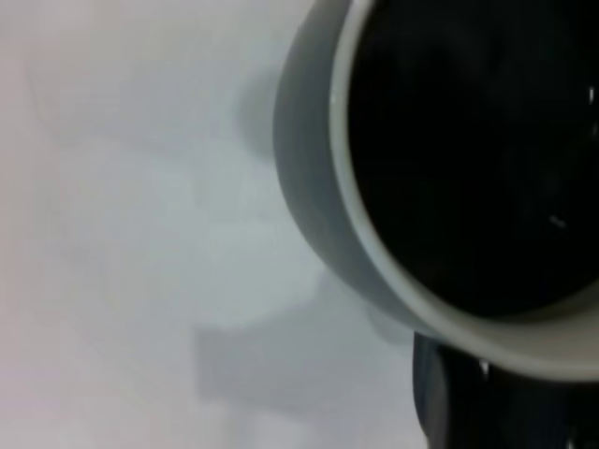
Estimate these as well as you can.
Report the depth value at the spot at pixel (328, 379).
0.199 m.

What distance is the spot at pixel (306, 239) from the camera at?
0.195 m.

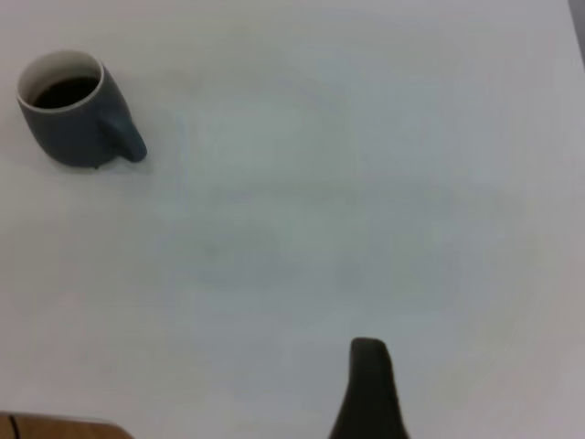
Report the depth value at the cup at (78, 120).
0.511 m.

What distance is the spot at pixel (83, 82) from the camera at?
0.542 m.

